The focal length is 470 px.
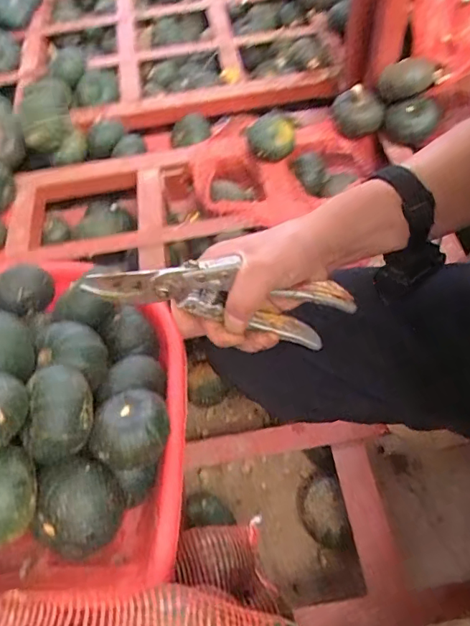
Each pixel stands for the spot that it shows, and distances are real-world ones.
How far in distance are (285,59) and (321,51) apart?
0.136m

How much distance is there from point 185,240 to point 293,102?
56.3 centimetres

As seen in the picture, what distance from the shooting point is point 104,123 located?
113.3 cm

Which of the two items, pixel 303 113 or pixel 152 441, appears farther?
pixel 303 113

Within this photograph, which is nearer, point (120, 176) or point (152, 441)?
point (152, 441)

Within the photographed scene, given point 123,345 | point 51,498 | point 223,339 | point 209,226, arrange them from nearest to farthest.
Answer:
point 223,339
point 51,498
point 123,345
point 209,226

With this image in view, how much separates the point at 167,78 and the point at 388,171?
44.18 inches

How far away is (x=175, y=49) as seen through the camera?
4.380ft

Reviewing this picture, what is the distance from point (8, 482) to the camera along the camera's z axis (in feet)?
1.396

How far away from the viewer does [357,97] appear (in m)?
1.014

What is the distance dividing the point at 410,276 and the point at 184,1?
150.7cm

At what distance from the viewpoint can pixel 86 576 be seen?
1.549 feet

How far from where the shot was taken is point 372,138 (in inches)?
39.50

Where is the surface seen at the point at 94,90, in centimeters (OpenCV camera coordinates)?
(-35.3, -55.8, 117.4)

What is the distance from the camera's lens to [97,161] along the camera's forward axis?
1046 mm

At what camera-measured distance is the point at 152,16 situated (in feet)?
4.875

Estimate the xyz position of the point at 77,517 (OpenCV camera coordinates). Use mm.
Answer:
(-147, 190, 448)

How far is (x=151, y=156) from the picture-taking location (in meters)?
1.045

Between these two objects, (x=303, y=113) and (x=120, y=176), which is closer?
(x=120, y=176)

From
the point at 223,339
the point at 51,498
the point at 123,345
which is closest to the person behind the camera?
the point at 223,339

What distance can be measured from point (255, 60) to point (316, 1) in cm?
25.4

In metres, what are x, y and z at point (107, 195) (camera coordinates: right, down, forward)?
(-0.289, -0.268, 1.070)

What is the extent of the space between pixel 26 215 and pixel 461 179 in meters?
0.927
